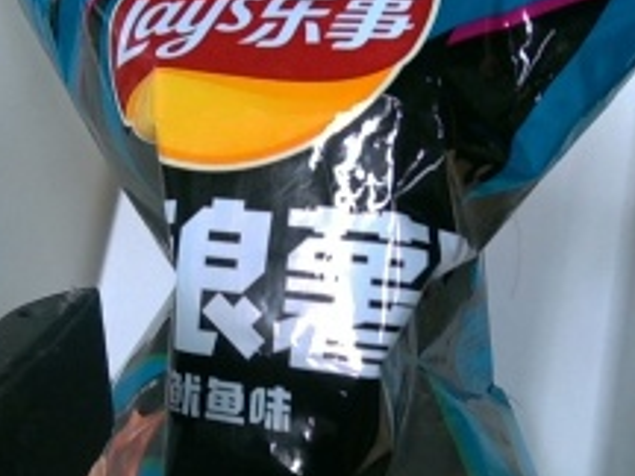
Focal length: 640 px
camera to the bag at (321, 289) distance pls
No need to be exact. Write numbers in words.
=> Four inches
i need the depth for the point at (268, 456)
No need to be exact. Write numbers in words.
=> Four inches
The point at (192, 92) — depth? No need to be exact. Write numbers in words.
=> Four inches
How far off is the point at (495, 54) from whoever took this picture? No need to be exact. Write numbers in words.
=> Four inches
